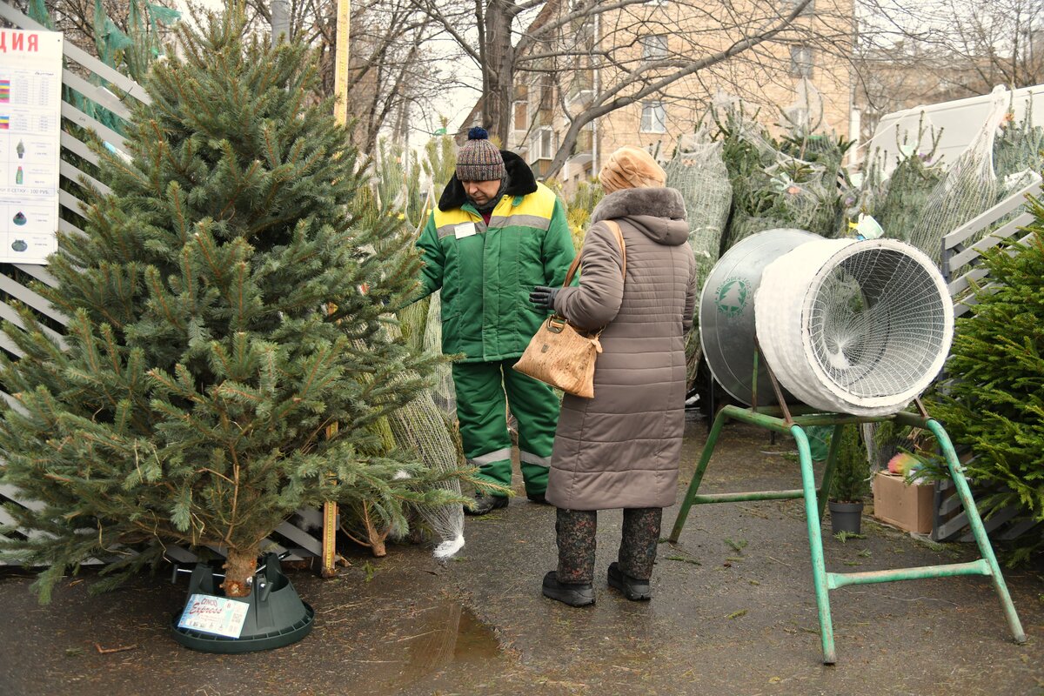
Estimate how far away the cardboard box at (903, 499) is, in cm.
459.8
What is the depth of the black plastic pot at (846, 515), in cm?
454.1
